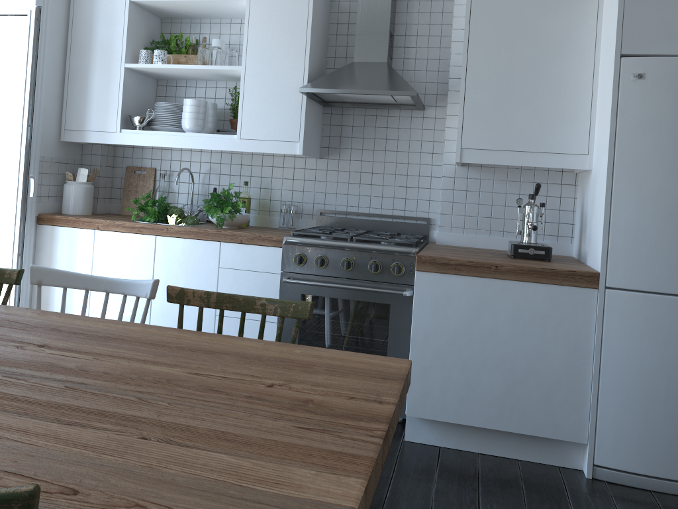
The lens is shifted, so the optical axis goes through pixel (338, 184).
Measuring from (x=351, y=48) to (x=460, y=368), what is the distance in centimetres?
201

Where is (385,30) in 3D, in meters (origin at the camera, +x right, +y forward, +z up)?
(0.27, 3.38, 0.90)

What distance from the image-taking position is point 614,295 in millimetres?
2471

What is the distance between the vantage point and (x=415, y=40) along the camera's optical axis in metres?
3.53

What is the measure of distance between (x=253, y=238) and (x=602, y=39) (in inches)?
80.0

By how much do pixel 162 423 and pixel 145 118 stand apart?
276 centimetres

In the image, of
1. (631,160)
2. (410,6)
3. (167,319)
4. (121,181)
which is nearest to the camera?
(631,160)

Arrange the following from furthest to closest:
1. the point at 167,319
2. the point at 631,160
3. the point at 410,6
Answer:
the point at 410,6 → the point at 167,319 → the point at 631,160

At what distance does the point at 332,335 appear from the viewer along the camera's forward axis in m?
2.94

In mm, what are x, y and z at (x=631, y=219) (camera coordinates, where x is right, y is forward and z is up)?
(1234, 2456, -144)

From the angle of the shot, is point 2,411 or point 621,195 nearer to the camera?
point 2,411

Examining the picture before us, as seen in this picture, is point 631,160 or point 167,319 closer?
point 631,160

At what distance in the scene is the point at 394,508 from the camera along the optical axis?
2144 mm

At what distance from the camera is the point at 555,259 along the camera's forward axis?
2922mm

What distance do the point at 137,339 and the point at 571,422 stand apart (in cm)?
191

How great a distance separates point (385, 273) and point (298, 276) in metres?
0.45

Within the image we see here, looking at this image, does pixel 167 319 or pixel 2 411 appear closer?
pixel 2 411

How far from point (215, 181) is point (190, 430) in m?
2.87

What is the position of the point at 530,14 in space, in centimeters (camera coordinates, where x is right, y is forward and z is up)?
(94, 288, 84)

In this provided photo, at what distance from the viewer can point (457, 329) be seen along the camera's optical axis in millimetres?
2623

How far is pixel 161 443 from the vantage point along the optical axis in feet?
3.19

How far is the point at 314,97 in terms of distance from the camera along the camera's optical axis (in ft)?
11.1

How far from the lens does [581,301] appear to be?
8.23 ft
